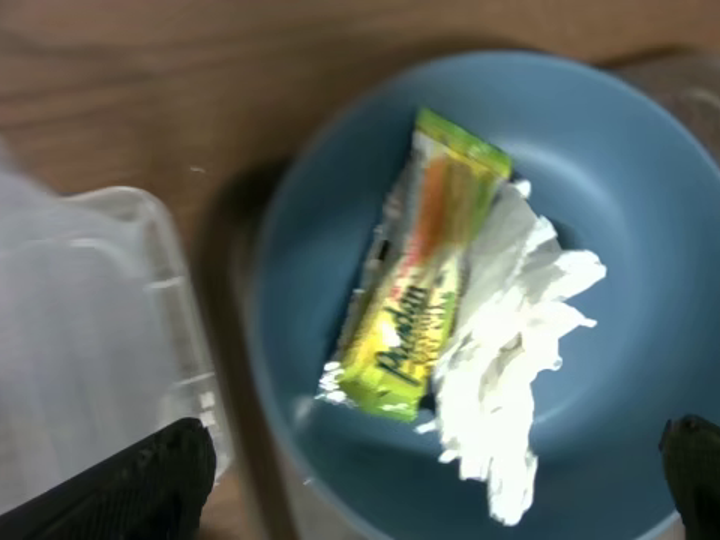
According to the wrist camera, the bowl at (635,200) sits relative to the claw's center line at 0.003 metres up.
The forward offset of the bowl at (635,200) from the gripper's fingertips along the approach axis is 0.145 metres.
Laterally, the bowl at (635,200) lies away from the gripper tips by 0.093 metres right.
